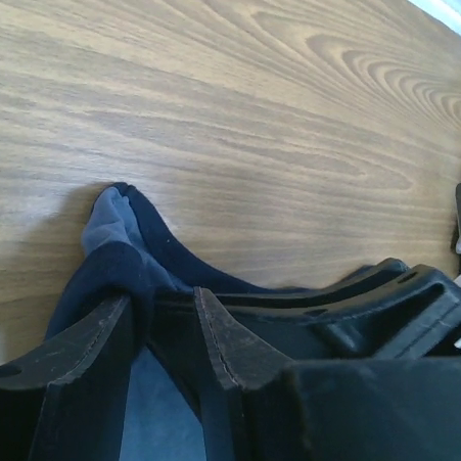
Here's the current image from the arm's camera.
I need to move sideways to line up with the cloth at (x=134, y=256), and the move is 11 mm left.
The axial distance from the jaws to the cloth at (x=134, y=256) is 10 mm.
